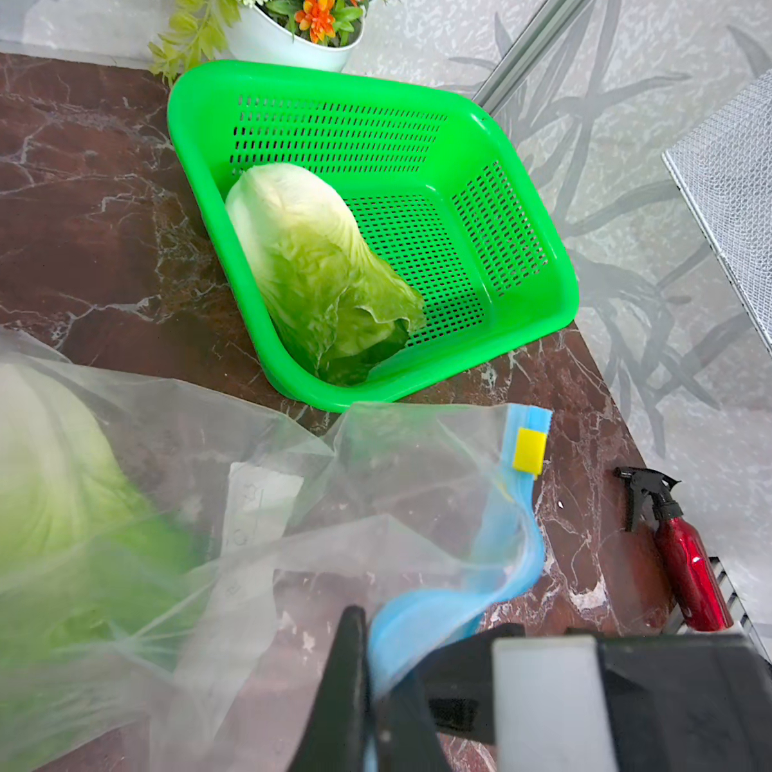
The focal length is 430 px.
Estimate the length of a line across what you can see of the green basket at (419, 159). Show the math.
Physical size ≈ 26.7 cm
Edges: (317, 71), (443, 379)
Apparent size = √((443 − 317)² + (379 − 71)²) = 333 px
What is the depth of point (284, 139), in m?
0.393
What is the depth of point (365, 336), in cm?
30.9
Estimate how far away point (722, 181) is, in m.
0.492
